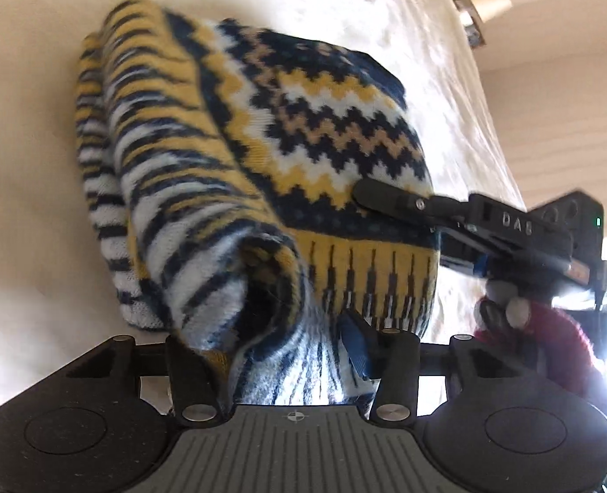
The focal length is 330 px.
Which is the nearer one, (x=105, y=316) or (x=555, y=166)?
(x=105, y=316)

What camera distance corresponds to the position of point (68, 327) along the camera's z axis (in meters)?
0.111

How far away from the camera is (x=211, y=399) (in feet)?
0.217

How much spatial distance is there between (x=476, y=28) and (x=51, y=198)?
2297 millimetres

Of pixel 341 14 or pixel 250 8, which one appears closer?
pixel 250 8

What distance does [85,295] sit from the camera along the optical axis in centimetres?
12.0

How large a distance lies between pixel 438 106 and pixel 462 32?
0.923 m

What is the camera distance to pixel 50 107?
10.8cm

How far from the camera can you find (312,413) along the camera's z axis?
0.204 ft

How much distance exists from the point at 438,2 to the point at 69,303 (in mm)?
1567

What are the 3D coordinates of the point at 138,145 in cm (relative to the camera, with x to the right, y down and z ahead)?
(-5.9, -3.6, 10.2)

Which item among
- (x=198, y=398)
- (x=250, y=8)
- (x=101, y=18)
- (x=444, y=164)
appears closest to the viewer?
(x=198, y=398)

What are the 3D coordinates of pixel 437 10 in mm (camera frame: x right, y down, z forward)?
(538, -922, 956)

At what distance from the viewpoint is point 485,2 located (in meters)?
1.262

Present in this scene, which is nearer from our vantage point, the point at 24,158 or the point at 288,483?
the point at 288,483

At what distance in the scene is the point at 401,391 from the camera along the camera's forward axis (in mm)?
69

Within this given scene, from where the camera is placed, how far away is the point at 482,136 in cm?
74.9

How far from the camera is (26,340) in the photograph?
0.094 metres

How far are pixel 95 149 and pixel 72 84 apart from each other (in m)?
0.044

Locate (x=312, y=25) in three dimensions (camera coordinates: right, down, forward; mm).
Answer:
(11, -229, 283)

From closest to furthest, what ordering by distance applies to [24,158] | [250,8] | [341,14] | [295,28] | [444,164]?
[24,158] → [250,8] → [295,28] → [341,14] → [444,164]

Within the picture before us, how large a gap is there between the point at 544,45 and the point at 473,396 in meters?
2.711

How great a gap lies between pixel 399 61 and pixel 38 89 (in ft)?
1.635
